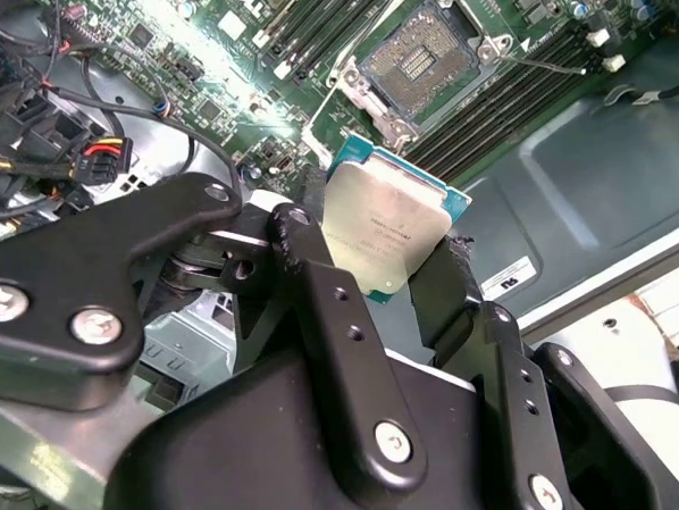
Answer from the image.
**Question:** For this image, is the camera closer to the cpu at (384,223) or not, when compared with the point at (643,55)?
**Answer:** yes

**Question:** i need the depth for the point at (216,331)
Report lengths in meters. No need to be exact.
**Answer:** 0.32 meters

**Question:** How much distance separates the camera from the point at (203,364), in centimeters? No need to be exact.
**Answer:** 33 centimeters

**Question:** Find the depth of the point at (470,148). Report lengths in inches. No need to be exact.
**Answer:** 12 inches

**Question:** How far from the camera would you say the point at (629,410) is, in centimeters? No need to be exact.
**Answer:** 34 centimeters

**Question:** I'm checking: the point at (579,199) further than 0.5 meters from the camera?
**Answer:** no

